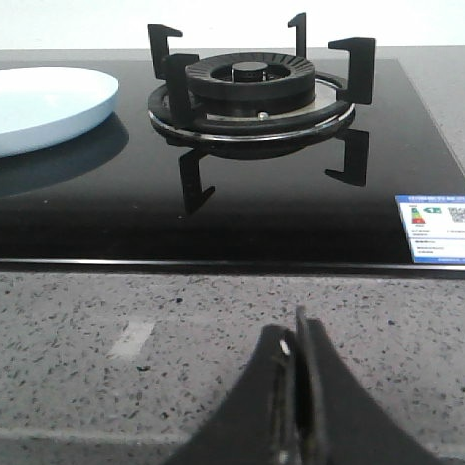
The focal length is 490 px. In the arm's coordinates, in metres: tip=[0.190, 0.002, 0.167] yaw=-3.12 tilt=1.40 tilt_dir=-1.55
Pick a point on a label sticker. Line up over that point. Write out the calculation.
Label sticker: pixel (452, 232)
Where the gripper would land: below the image
Error right in the image ≈ 0.080 m
Error up in the image ≈ 0.128 m
Image right, in the arm's axes = (cos(yaw), sin(yaw)) = (cos(-3.12), sin(-3.12)) = (-1.000, -0.022)
Image up, in the arm's axes = (-sin(yaw), cos(yaw)) = (0.022, -1.000)
Move = error right × image right + error up × image up = 0.080 × (-1.000, -0.022) + 0.128 × (0.022, -1.000) = (-0.077, -0.130) m
New position = tip + move = (0.190, 0.002) + (-0.077, -0.130) = (0.113, -0.128) m
Length of the move = √((-0.077)² + (-0.130)²) = 0.151 m
Lined up to begin with (within 0.02 m)? 0.151 ≥ 0.02, so no
